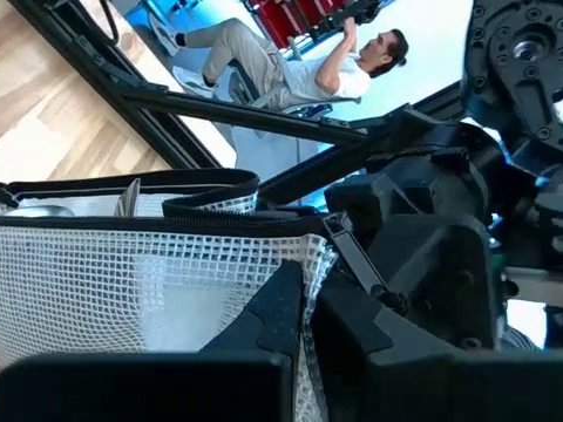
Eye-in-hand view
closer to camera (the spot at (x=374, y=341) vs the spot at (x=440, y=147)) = spot at (x=374, y=341)
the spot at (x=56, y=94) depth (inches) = 15.0
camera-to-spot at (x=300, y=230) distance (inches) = 4.4
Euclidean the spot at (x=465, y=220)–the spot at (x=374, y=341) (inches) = 2.9
